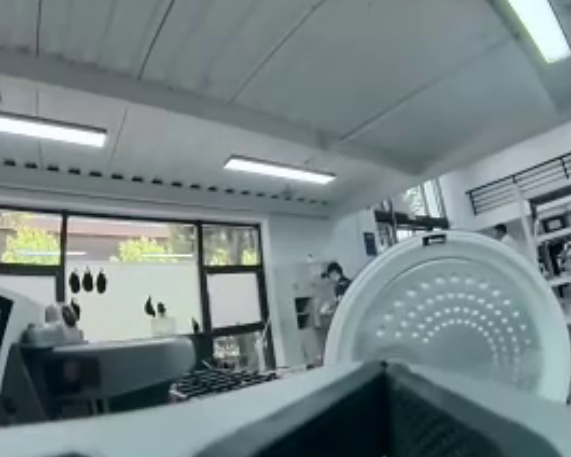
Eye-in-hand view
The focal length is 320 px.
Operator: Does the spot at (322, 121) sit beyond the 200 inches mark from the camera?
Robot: No
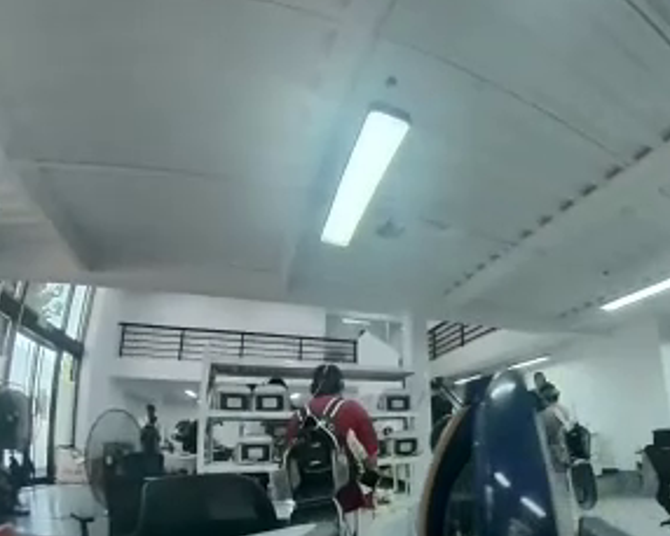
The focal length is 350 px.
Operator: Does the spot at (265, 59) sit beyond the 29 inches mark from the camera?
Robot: Yes
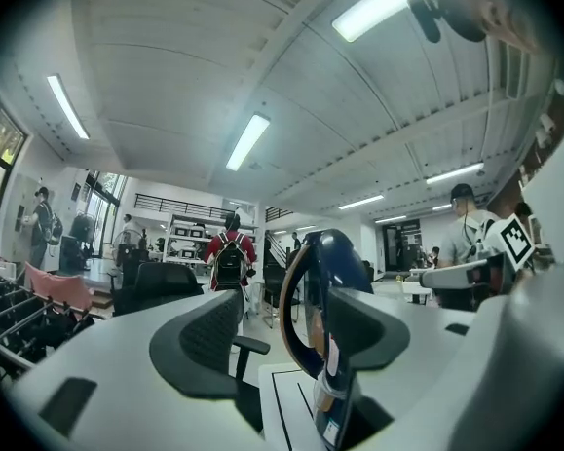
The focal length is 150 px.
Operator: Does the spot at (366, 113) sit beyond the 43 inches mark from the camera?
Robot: Yes
